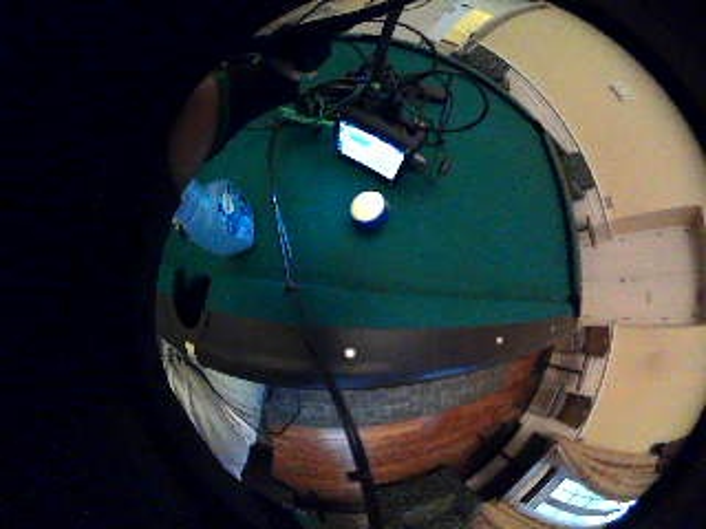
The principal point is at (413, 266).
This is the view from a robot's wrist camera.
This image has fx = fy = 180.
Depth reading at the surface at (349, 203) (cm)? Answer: 26.8cm
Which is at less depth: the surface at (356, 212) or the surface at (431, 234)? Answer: the surface at (356, 212)
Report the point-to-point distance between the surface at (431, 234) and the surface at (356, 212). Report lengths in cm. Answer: 13.7cm
